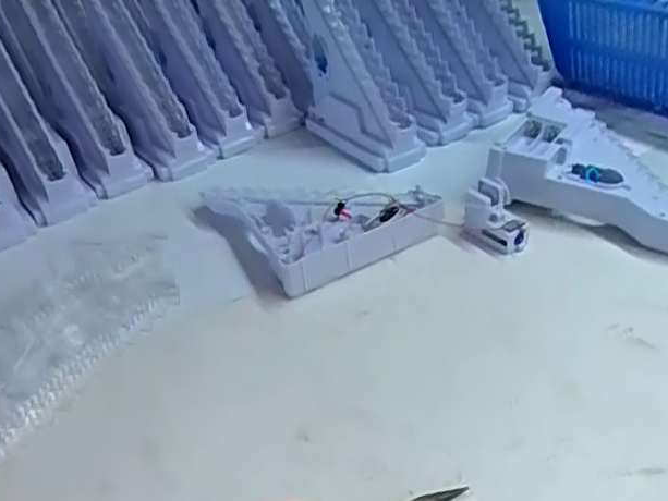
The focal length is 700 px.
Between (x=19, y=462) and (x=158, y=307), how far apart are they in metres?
0.132

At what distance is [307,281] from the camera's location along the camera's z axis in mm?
489

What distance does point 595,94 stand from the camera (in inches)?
27.83

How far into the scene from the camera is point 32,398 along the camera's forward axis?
411mm

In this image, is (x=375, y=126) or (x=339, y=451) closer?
(x=339, y=451)

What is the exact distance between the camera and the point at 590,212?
51.5cm

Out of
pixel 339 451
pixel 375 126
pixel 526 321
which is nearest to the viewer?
pixel 339 451

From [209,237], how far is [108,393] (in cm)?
16.0

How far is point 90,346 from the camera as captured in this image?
452 millimetres

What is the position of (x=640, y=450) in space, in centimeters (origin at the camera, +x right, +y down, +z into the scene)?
(15.8, 10.3, 36.0)

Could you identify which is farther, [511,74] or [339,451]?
[511,74]

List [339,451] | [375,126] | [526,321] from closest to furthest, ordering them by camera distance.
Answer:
[339,451] < [526,321] < [375,126]

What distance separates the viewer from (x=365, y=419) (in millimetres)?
396

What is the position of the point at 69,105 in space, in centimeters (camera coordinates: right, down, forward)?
(-22.8, -12.5, 61.1)

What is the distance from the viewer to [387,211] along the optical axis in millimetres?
510

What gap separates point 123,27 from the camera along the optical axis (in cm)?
60.2

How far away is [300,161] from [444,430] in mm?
323

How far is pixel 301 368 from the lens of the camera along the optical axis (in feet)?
1.419

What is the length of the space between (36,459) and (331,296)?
20.6cm

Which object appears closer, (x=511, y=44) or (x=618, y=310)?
(x=618, y=310)

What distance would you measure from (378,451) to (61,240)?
0.326 meters

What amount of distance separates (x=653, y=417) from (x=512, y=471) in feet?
0.288

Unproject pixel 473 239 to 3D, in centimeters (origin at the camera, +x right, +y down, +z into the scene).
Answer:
(10.2, -0.8, 51.3)
